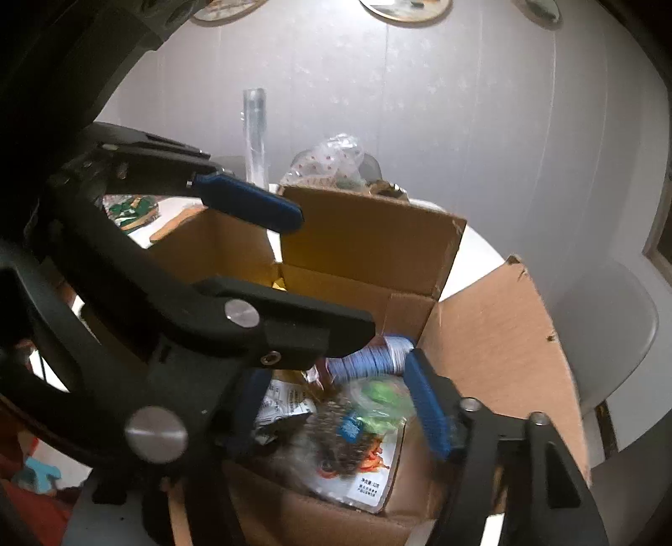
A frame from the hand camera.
The speckled pouch near (357,458) and the pale blue roll-shaped packet near (378,357): which of them is farther from the lens? The pale blue roll-shaped packet
Which one's further back, point (538,199) or point (139,149)? Point (538,199)
distance from the pale blue roll-shaped packet near (378,357) to point (139,149)? Roughly 17.8 cm
For this image, determine the depth of point (384,168). Roughly 106.1 cm
the depth at point (361,231)? Roughly 17.1 cm
Can you tell how far point (453,318) is from the camera? Roughly 15.4 cm
